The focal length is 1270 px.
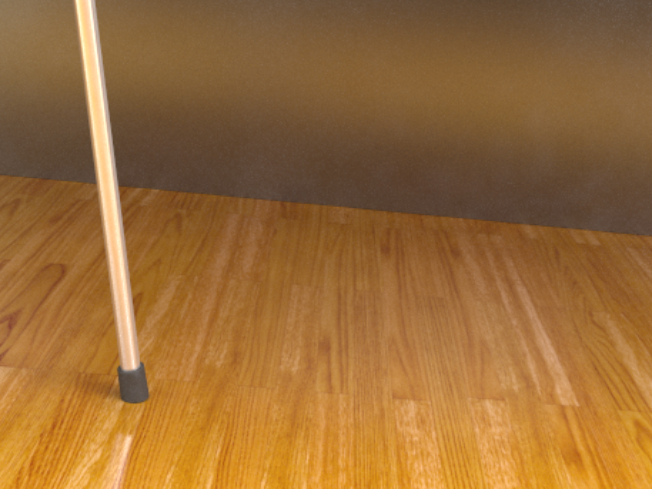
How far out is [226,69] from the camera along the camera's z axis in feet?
4.39

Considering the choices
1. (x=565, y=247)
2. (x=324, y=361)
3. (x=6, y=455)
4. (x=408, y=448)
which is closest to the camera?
(x=6, y=455)

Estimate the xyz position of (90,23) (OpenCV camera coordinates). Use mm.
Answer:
(-135, -127, 734)

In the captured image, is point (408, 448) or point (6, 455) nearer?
point (6, 455)

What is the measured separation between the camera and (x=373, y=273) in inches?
45.0

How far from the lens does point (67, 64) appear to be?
1339 mm

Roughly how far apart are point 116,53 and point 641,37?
0.55m

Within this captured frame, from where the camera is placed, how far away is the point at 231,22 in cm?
132

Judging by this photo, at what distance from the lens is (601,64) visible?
52.2 inches

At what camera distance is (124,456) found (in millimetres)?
744

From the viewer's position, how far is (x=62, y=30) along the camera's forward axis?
1330 mm

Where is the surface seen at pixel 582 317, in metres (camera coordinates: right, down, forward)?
(0.22, 0.06, 1.07)

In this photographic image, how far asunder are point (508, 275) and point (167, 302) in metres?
0.33

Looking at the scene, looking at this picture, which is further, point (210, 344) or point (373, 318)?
point (373, 318)

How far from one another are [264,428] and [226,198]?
1.94 ft

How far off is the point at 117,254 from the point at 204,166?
0.59 meters

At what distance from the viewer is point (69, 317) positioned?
37.8 inches

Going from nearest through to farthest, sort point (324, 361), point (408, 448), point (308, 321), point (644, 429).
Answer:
point (408, 448), point (644, 429), point (324, 361), point (308, 321)

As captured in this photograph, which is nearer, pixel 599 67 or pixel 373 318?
pixel 373 318

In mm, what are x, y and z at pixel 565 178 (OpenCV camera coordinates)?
(260, -71, 1359)

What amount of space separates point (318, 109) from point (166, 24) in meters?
0.18

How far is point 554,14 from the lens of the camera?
131 cm

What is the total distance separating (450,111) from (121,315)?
630mm
